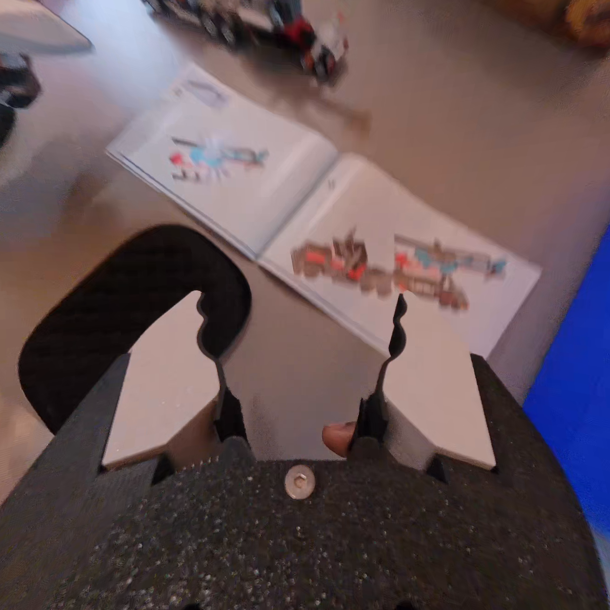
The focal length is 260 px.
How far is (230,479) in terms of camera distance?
0.050 meters

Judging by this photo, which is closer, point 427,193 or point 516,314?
point 516,314

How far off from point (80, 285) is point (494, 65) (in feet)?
1.386

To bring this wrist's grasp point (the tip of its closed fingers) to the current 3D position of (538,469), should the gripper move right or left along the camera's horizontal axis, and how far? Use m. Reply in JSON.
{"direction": "right", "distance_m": 0.053}

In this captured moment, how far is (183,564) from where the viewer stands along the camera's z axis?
4.0cm

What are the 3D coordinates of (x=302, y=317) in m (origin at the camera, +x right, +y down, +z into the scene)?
(-0.002, 0.010, 0.209)

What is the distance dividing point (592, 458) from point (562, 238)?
0.169 m

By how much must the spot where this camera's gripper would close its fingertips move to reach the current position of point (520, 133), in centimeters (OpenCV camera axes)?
(19.3, -14.4, 8.2)

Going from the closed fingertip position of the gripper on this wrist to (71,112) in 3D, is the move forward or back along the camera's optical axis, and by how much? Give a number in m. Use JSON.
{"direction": "forward", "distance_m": 0.126}

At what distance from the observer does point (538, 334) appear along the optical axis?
0.193 m

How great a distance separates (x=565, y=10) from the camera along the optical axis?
0.227 m

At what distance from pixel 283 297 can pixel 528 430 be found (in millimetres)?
171

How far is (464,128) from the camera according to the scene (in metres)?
0.233

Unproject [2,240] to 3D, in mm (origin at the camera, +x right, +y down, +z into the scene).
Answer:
(-291, -62, 247)

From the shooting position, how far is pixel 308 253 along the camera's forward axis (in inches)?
8.45

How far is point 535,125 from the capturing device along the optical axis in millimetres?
228

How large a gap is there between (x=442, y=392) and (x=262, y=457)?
16.3cm

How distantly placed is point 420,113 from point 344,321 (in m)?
0.209

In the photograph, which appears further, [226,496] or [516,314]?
[516,314]

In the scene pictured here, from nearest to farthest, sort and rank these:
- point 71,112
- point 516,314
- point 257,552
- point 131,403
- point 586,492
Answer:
point 257,552 → point 131,403 → point 586,492 → point 516,314 → point 71,112

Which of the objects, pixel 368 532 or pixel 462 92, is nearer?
pixel 368 532

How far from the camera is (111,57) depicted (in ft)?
0.922

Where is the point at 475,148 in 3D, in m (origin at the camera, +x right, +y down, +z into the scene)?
(0.151, -0.139, 0.228)

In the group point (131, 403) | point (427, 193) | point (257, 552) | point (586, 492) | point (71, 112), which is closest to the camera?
point (257, 552)

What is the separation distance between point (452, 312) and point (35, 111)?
46.3 cm

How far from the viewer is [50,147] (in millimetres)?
263

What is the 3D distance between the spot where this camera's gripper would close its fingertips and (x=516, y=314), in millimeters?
173
